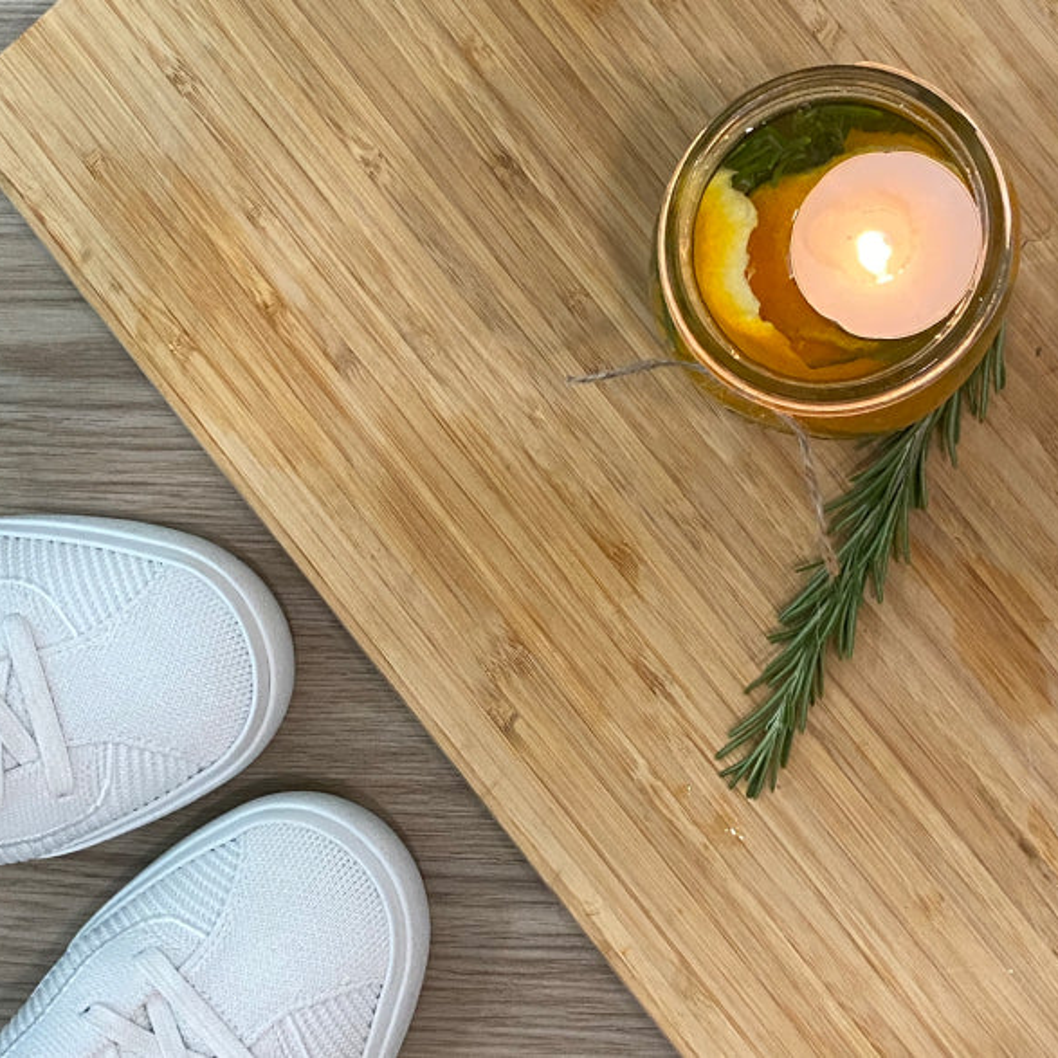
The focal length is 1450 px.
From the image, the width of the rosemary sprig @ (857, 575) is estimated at 19 millimetres.
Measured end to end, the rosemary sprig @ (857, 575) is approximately 121 millimetres.
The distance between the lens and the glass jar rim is 272 millimetres.
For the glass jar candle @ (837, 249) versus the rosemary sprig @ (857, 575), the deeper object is the rosemary sprig.
